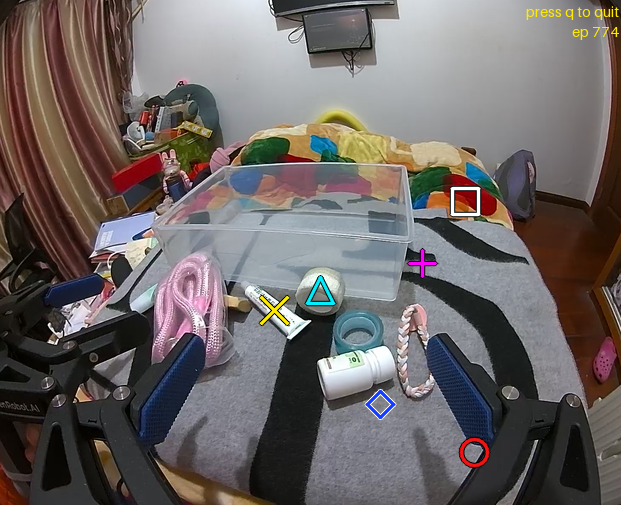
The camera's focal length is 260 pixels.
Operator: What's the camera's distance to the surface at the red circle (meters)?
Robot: The surface at the red circle appears at a camera distance of 0.109m.
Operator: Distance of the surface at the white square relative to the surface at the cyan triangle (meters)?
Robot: A string stretched from the surface at the cyan triangle to the surface at the white square would measure 0.559m.
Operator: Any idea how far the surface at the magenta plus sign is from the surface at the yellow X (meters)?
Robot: The straight-line distance between the surface at the magenta plus sign and the surface at the yellow X is 0.159m.
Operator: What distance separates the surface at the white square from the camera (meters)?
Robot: Relative to the camera, the surface at the white square sits at a depth of 0.577m.
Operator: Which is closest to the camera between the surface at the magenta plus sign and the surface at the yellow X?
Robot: Checking the surface at the magenta plus sign against the surface at the yellow X, the one with less depth is the surface at the yellow X.
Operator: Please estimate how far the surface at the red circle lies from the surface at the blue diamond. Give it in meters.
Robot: Measured point to point, the surface at the red circle and the surface at the blue diamond are 0.079m apart.
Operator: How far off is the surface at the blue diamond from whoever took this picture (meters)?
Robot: The range from the camera to the surface at the blue diamond is 0.154m.
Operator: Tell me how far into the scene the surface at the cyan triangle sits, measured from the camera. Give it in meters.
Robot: From the lens, the surface at the cyan triangle is about 0.206m away.
